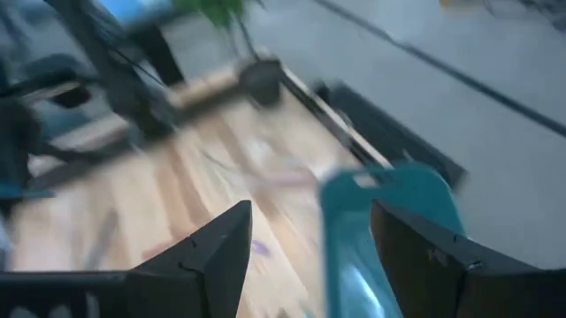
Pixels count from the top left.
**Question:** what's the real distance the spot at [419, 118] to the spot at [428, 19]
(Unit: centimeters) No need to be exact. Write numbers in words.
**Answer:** one hundred twenty-four centimetres

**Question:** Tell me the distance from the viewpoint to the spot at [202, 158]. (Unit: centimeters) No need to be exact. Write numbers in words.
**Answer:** sixty-eight centimetres

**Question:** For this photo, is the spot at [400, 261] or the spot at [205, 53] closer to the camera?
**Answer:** the spot at [400, 261]

